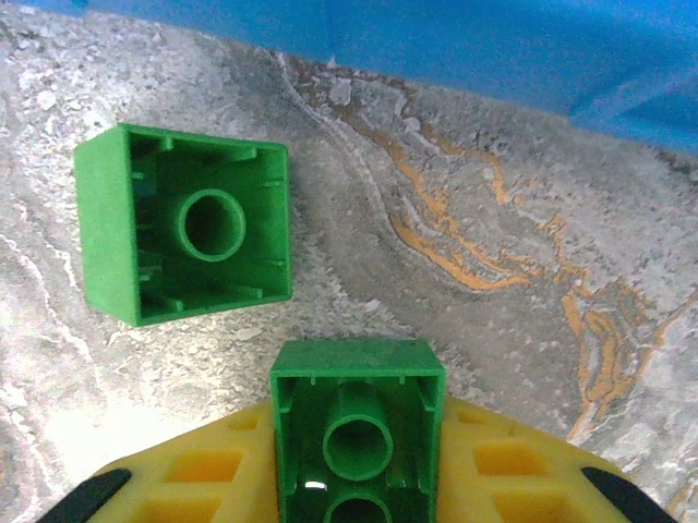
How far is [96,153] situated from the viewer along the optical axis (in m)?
0.072

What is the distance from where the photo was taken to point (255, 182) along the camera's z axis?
0.289 feet

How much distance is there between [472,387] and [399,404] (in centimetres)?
2.1

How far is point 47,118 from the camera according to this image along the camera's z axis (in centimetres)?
9.3

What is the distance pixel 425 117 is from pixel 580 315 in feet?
0.192

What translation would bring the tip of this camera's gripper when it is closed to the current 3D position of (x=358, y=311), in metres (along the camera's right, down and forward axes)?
(0.001, -0.024, 0.005)

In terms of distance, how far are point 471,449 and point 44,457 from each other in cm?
10.0

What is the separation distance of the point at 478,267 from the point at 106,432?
9.6 centimetres

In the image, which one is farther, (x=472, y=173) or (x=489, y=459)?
(x=472, y=173)

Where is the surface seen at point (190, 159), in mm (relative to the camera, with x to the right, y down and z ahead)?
(-34, -22, 89)

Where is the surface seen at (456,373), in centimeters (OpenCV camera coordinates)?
(2.5, 2.6, 10.1)

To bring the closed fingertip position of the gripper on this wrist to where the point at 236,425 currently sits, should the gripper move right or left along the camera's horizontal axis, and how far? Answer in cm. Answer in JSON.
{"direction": "left", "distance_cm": 2.3}

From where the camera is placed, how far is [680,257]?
0.323 feet

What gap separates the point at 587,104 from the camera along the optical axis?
63 millimetres

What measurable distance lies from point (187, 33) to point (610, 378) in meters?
0.125

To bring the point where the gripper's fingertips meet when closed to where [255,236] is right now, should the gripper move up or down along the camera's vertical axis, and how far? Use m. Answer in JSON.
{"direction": "up", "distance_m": 0.041}

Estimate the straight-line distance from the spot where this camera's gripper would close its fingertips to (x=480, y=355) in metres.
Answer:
0.033

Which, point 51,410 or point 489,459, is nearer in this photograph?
point 489,459

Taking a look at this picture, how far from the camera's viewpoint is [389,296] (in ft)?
0.323

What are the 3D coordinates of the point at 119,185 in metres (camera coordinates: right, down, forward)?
(-0.036, -0.012, 0.066)

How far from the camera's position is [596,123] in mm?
70

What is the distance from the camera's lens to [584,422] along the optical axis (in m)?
0.102

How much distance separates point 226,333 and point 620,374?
0.309 ft

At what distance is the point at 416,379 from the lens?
0.090 meters
